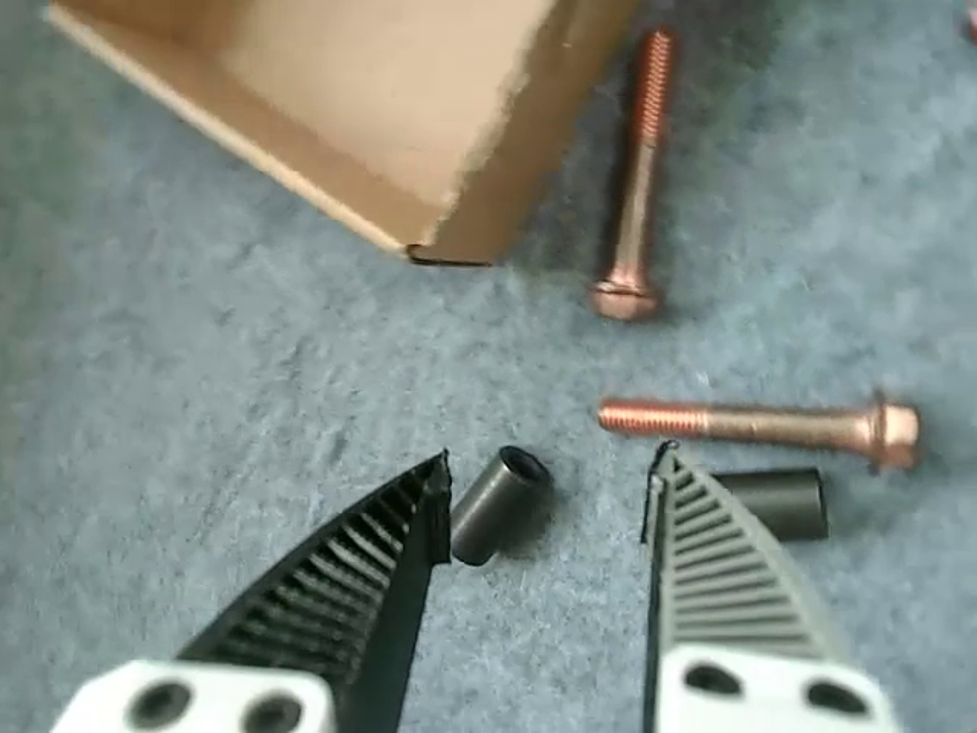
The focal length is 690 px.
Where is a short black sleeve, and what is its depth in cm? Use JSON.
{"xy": [498, 504], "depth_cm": 19.5}
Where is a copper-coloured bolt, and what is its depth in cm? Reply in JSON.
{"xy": [754, 423], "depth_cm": 16.8}
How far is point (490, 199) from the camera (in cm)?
16.9
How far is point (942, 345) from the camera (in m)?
0.157
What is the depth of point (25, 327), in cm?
31.4
